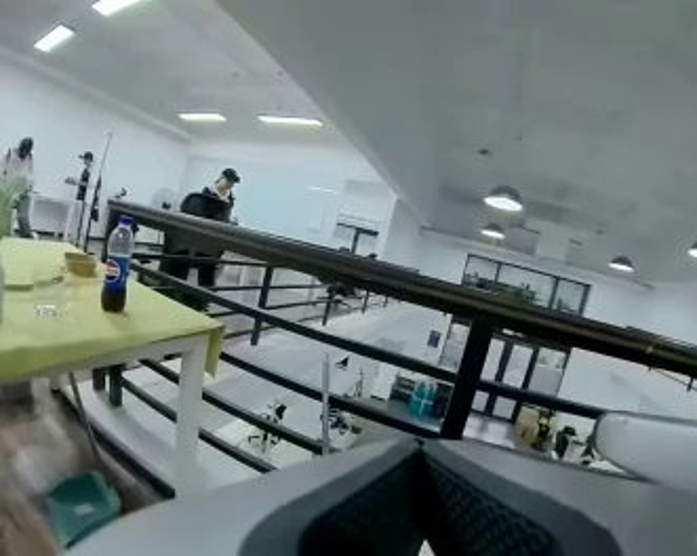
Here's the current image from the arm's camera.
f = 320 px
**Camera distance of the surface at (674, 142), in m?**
2.321 m

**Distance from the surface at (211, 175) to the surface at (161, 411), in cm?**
589.0 cm

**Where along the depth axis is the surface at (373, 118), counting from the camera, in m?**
3.088 m

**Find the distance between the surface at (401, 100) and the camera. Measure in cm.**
319.3 cm

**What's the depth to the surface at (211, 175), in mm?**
6124 mm

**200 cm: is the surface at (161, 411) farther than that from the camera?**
no

